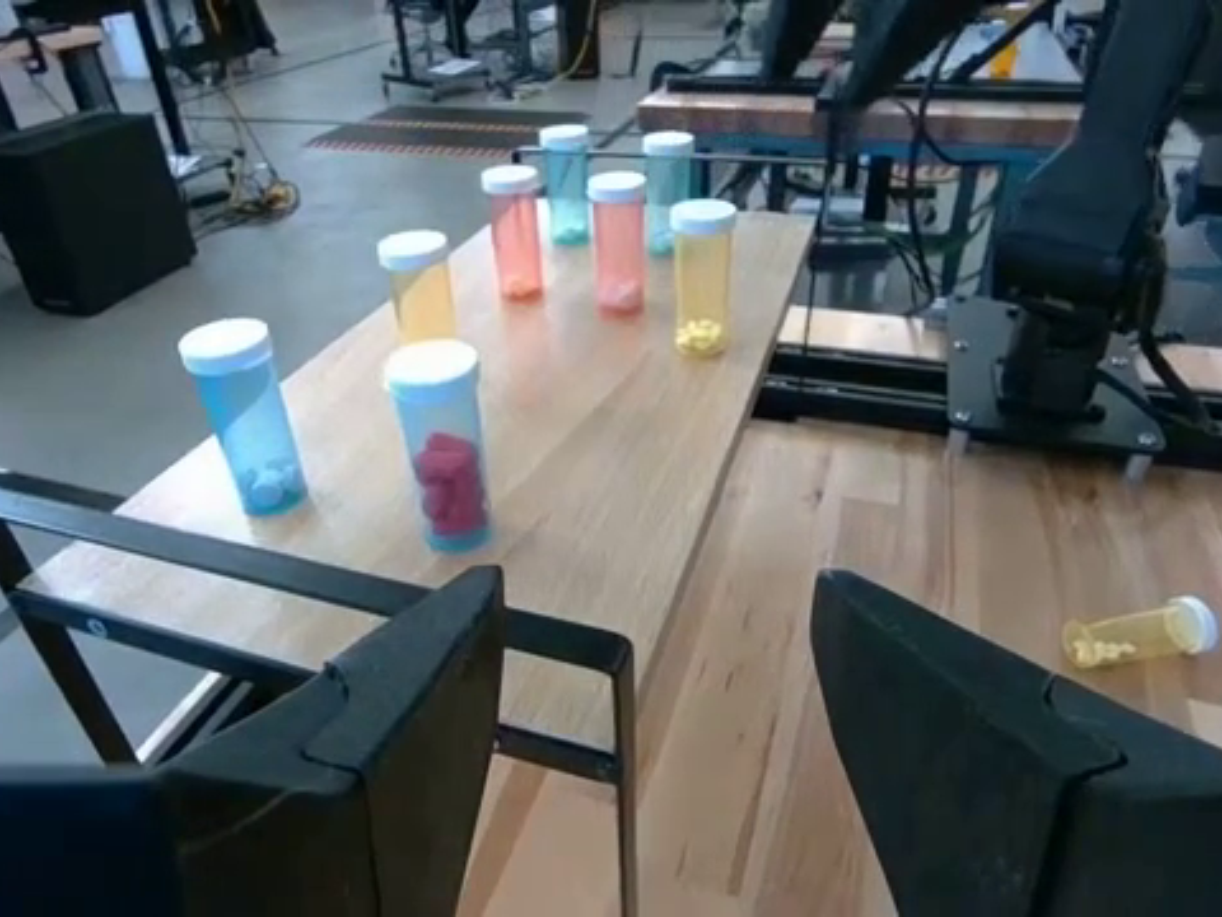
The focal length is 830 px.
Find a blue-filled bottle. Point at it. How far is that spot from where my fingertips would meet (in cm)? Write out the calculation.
Where the fingertips would meet: pixel (674, 609), depth ~ 11.0 cm
Blue-filled bottle: pixel (227, 352), depth ~ 24.3 cm
Ahead = object depth - fingertip depth = 24.3 - 11.0 = 13.3 cm
Right of the fingertips ~ -12.0 cm
Down from the fingertips ~ -5.2 cm
Total distance = sqrt(ahead**2 + right**2 + down**2) = sqrt(13.3**2 + (-12.0)**2 + (-5.2)**2) = 18.7 cm
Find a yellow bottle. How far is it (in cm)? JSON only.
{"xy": [416, 250], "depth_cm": 30.8}
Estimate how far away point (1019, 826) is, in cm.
6.5
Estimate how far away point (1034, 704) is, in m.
0.07
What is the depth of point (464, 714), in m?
0.08
